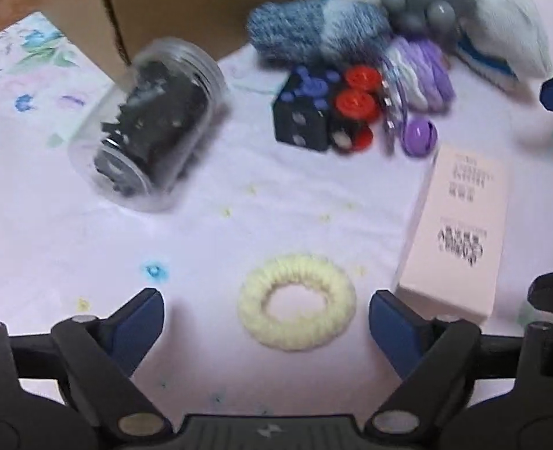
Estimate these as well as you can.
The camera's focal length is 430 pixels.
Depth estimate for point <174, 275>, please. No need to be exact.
19 cm
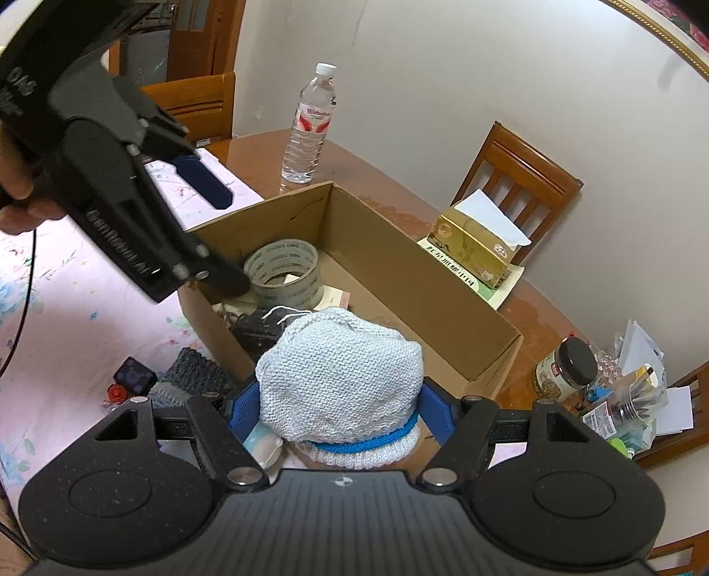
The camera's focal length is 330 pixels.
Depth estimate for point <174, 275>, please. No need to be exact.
12 cm
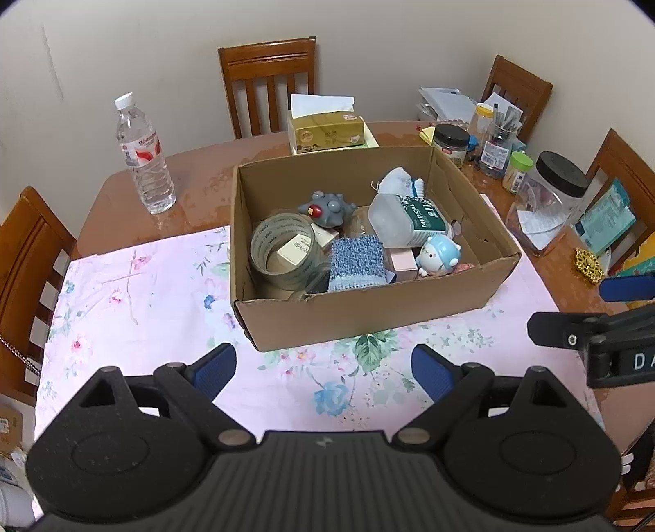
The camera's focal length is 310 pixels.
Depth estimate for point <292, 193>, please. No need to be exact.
42 cm
